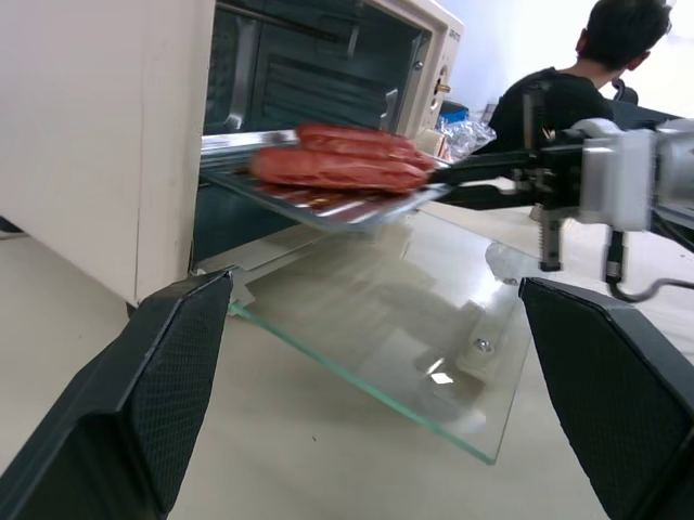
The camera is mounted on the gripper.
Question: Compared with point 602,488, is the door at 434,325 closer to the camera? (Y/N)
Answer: N

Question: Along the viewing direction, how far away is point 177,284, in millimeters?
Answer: 87 millimeters

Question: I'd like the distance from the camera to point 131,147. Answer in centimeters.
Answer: 18.6 centimeters

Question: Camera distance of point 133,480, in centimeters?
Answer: 6.2 centimeters

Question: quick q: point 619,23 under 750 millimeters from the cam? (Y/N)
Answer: N

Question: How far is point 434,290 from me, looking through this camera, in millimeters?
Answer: 342 millimeters

